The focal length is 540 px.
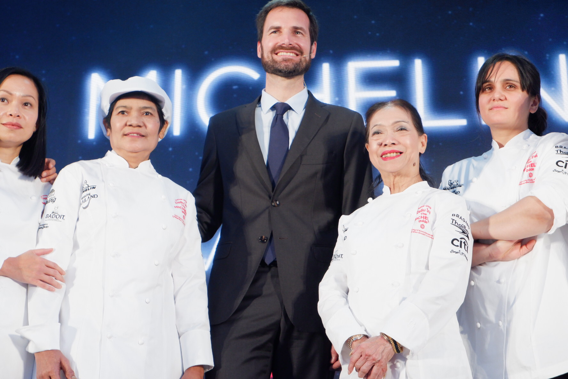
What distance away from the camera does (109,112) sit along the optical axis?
2.10m

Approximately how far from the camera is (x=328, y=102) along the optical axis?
376cm

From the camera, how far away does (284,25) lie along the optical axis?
8.12 feet

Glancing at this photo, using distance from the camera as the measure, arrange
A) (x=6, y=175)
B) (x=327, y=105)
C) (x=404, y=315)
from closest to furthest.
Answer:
(x=404, y=315), (x=6, y=175), (x=327, y=105)

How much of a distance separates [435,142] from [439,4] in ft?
3.41

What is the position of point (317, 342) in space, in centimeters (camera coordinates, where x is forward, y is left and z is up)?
(211, -13, -60)

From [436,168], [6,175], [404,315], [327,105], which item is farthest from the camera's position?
[436,168]

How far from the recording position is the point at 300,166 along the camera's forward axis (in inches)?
88.3

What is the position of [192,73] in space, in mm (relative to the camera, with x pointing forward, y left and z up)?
(3930, 666, 843)

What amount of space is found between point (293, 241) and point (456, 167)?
2.47ft

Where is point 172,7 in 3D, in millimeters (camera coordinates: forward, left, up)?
(4117, 847, 1388)

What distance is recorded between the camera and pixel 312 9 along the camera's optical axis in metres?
3.96

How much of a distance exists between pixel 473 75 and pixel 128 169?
102 inches

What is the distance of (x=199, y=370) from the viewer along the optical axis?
1879 millimetres

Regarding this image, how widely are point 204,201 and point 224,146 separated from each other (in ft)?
0.86

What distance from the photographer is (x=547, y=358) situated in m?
1.73

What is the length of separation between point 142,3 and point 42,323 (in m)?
3.14

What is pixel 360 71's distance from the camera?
12.4 ft

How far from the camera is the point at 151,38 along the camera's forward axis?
4059 millimetres

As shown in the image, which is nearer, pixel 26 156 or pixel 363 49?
pixel 26 156

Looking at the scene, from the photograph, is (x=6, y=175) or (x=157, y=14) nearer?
(x=6, y=175)

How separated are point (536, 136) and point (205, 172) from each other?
137cm

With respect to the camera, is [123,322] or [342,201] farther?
[342,201]
